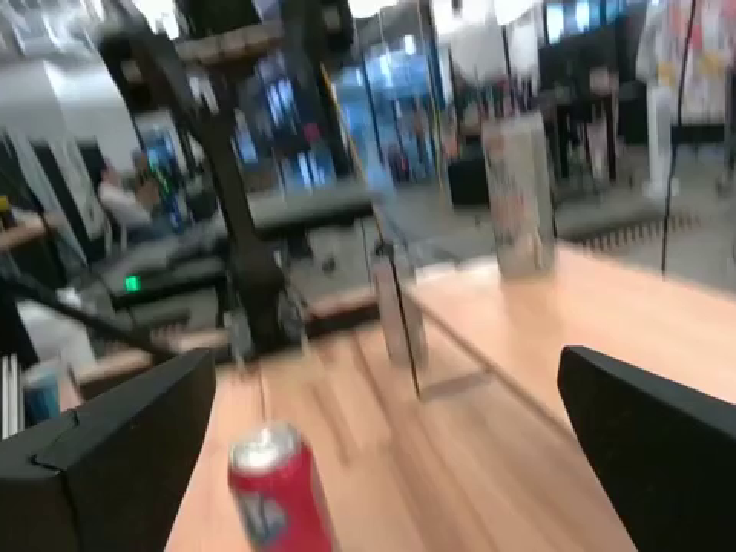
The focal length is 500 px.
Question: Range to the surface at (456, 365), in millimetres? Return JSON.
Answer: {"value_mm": 655}

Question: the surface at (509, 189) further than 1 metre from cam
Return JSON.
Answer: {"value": false}

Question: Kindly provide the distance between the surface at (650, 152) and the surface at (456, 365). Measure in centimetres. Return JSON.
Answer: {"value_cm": 485.1}

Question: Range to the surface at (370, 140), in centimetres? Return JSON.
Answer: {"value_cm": 490.7}

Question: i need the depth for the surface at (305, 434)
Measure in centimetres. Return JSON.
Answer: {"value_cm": 57.2}

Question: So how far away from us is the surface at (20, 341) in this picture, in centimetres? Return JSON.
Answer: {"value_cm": 69.9}

